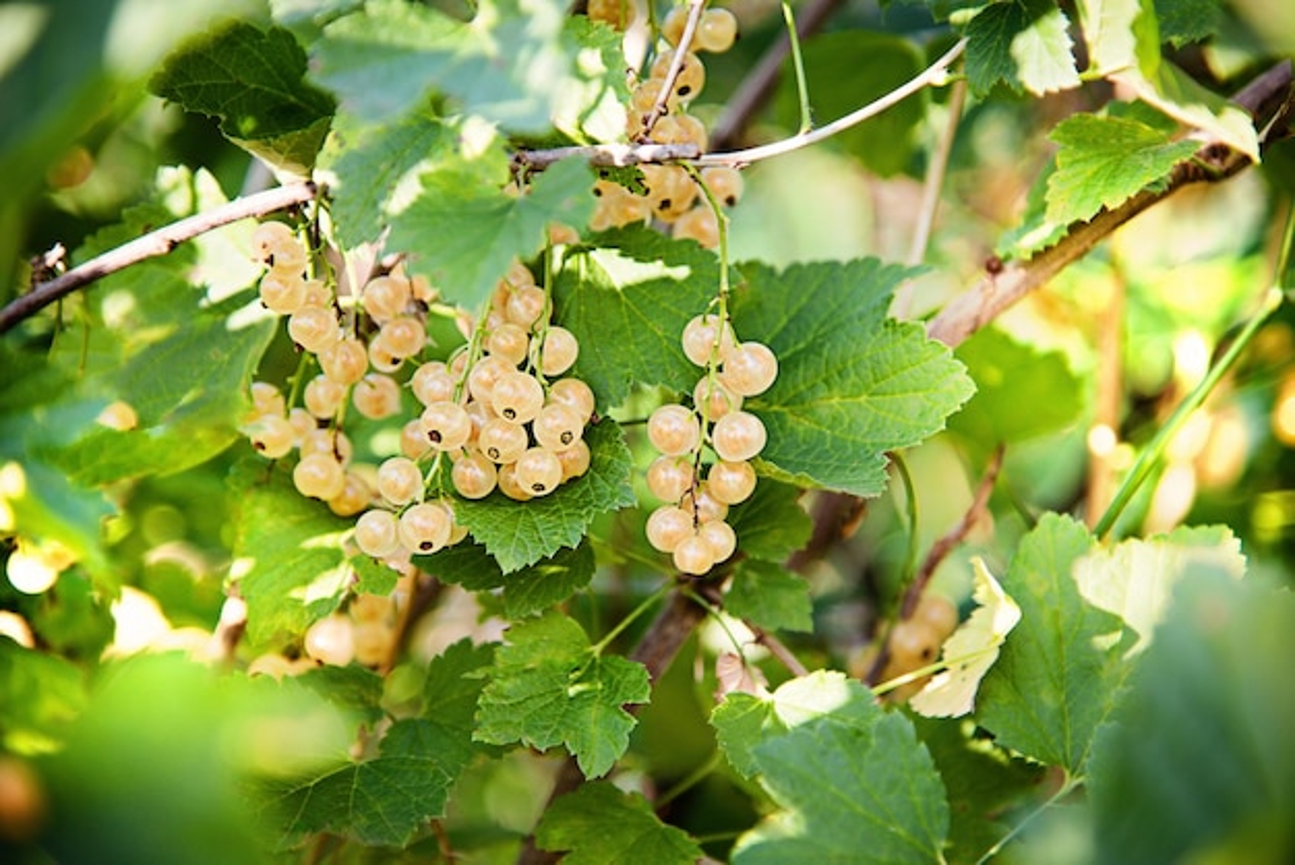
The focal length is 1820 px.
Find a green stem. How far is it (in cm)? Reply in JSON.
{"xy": [1184, 412], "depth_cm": 35.2}
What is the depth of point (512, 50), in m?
0.267
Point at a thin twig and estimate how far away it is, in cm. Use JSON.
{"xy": [842, 123], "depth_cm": 30.3}
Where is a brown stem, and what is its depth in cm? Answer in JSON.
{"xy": [1105, 222], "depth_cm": 33.8}
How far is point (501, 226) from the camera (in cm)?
26.9
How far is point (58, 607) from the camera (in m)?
0.337
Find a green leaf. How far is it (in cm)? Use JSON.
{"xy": [1051, 654], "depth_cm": 31.3}
